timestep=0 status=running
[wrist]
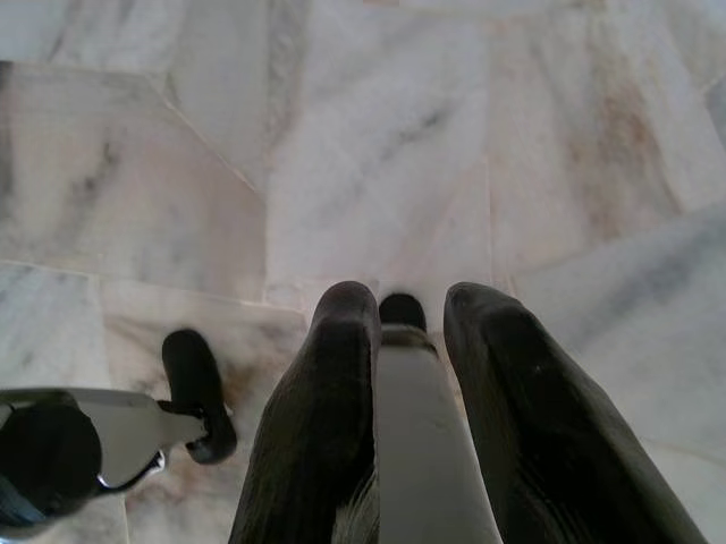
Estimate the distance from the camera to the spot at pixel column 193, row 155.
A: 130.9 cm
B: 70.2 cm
B
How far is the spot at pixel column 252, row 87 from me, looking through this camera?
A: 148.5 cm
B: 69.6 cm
B
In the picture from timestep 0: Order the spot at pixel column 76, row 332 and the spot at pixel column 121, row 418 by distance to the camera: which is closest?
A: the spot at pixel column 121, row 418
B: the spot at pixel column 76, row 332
A
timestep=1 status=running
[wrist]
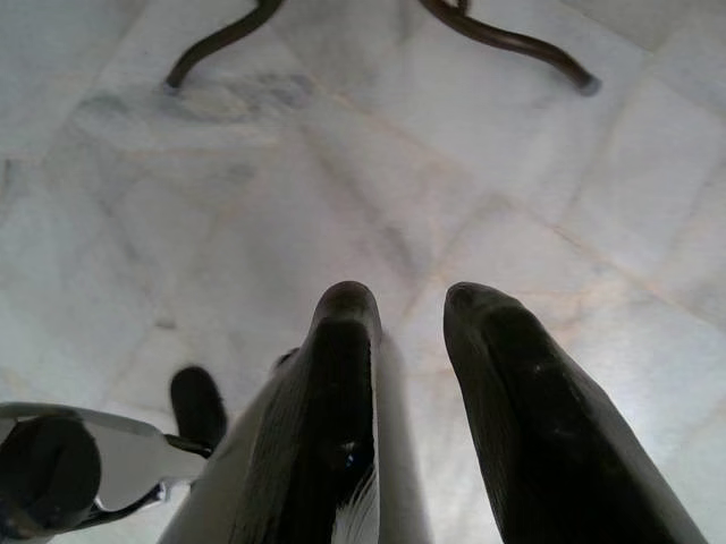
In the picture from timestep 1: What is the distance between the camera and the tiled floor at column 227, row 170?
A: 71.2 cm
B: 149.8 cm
A
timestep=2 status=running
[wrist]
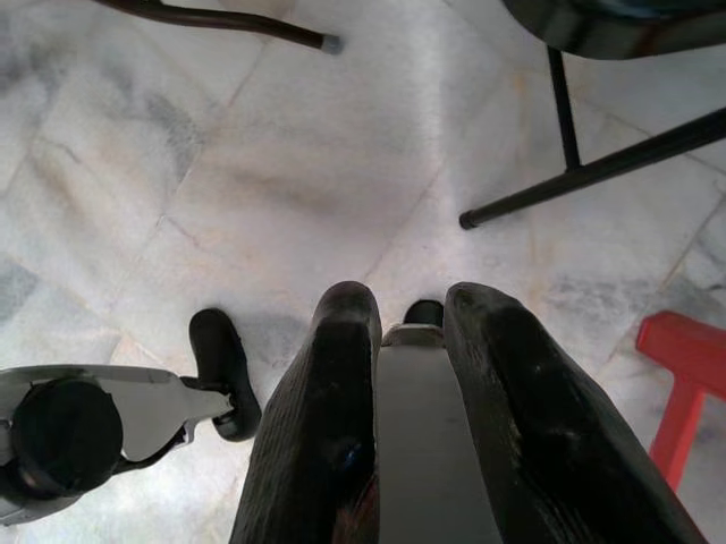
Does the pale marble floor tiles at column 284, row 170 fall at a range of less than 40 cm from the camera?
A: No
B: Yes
A
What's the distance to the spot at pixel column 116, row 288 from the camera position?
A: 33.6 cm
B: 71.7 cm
B
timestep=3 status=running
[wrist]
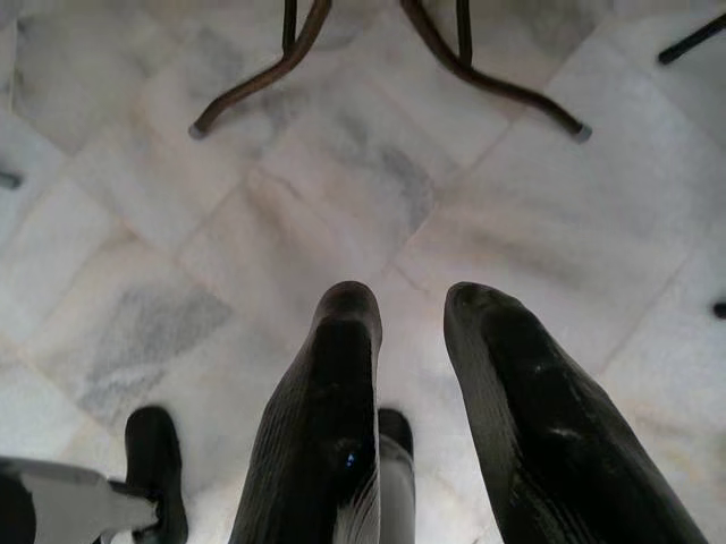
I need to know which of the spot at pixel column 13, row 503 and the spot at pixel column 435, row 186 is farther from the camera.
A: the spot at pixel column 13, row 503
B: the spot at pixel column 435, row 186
B
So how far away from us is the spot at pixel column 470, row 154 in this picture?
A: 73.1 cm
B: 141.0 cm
A
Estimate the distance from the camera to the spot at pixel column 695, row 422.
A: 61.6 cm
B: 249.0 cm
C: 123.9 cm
A
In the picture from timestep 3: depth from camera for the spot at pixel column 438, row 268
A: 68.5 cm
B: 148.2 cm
A
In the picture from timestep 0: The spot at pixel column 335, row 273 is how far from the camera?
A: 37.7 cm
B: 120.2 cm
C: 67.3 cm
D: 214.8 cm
C
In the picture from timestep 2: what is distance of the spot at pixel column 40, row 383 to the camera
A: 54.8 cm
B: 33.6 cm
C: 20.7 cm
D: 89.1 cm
B
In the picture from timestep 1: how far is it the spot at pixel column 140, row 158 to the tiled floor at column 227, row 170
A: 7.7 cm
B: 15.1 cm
B
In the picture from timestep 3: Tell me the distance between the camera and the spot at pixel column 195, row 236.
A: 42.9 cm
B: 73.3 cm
B
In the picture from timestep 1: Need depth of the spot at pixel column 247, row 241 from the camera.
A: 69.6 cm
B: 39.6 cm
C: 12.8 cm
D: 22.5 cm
A
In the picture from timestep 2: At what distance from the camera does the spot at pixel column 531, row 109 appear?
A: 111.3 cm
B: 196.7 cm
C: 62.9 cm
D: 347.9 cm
C
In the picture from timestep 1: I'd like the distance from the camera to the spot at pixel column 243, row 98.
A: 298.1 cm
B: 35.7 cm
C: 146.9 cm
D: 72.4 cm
D
